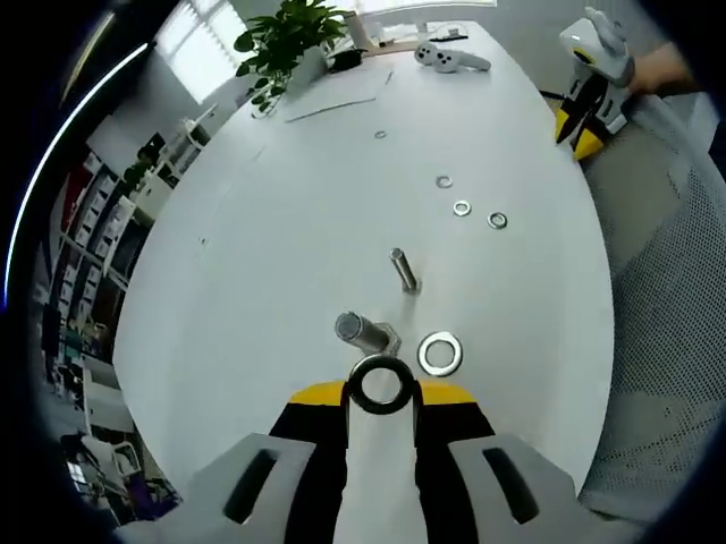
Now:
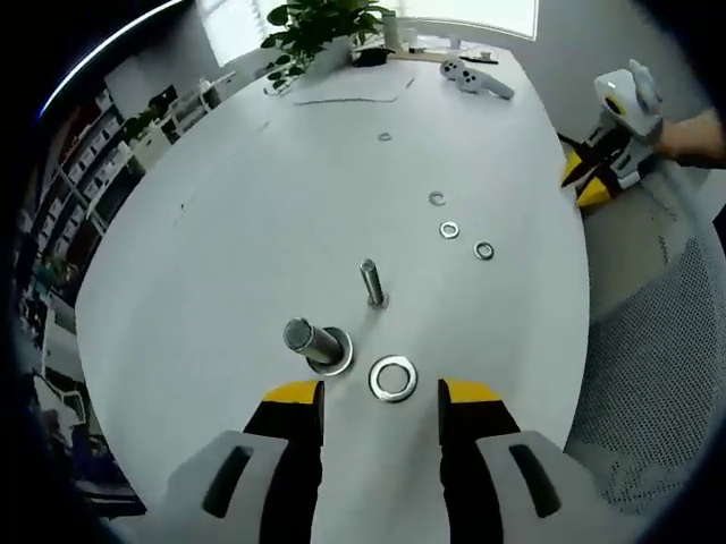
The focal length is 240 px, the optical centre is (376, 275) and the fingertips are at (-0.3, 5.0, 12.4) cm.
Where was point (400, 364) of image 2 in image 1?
[444, 339]
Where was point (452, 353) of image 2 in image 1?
[489, 321]
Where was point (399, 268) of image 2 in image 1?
[425, 251]
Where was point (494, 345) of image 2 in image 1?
[526, 306]
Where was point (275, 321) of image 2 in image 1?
[317, 324]
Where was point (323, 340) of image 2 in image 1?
[372, 328]
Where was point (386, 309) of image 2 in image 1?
[421, 292]
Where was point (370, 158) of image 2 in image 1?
[370, 157]
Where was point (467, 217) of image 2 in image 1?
[475, 192]
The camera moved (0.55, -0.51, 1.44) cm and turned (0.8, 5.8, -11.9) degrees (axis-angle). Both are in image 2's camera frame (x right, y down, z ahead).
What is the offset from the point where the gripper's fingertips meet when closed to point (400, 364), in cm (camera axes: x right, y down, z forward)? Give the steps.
Match in image 1: (444, 339)
Lens distortion: small
Without the rotation = (444, 339) rotated by (-0.8, -5.8, 11.9) degrees = (404, 351)
Shift in y = 351 - 364 = -13 px
Pixels from centre = 351 - 275 = 76 px
Depth = (focal length * move down - pixels from centre * move ahead) / shift = (240 * (-0.51) - 76 * 1.44) / (-13) = (-122.4 - 109.44) / (-13) = -231.84 / (-13) = 17.8 cm
Right of the camera: about 1.9 cm
Down from the camera: about 6.9 cm
Offset = (right, down, depth) - fingertips = (1.9, 6.9, 17.8) - (-0.3, 5.0, 12.4) = (2.2, 1.9, 5.4) cm
Between the fingers? no
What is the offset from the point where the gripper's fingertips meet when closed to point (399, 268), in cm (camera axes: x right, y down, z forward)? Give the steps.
Match in image 1: (425, 251)
Lens distortion: small
Without the rotation = (425, 251) rotated by (-0.8, -5.8, 11.9) degrees = (404, 263)
Shift in x = 404 - 399 = 5 px, too small to triangulate
Depth: about 20.9 cm
Right of the camera = (x - centre x) * depth / focal length = (399 - 376) * 20.9 / 240 = 2.0 cm
Down from the camera = (y - centre y) * depth / focal length = (268 - 275) * 20.9 / 240 = -0.6 cm
Offset = (right, down, depth) - fingertips = (2.0, -0.6, 20.9) - (-0.3, 5.0, 12.4) = (2.3, -5.6, 8.5) cm
Between the fingers? no
